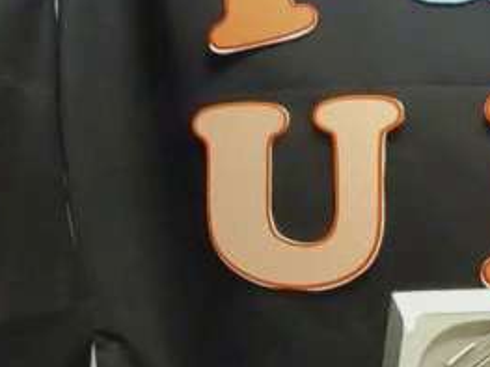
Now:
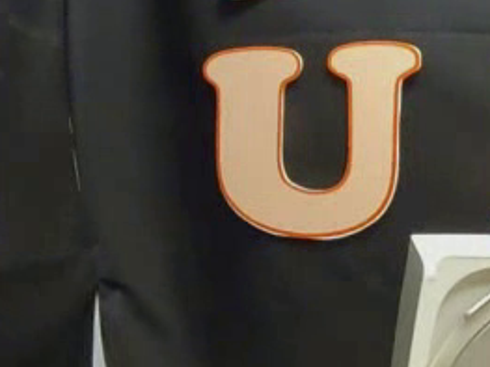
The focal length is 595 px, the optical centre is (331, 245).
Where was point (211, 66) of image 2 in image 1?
[200, 121]
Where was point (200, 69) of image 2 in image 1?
[189, 124]
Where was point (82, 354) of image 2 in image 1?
out of view
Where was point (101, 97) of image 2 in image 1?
[93, 150]
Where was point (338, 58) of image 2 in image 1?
[323, 112]
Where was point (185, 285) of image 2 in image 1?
[179, 334]
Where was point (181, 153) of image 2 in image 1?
[172, 207]
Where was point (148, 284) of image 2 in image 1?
[142, 335]
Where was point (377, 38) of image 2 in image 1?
[360, 92]
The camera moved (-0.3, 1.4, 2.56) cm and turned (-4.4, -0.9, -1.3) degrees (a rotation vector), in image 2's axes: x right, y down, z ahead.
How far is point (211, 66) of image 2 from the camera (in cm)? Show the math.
In image 1: (200, 121)
Lens distortion: too large to triangulate
Depth by eye ~ 87.5 cm
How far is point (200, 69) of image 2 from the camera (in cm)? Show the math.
In image 1: (189, 124)
Lens distortion: too large to triangulate
Depth by eye ~ 89.7 cm
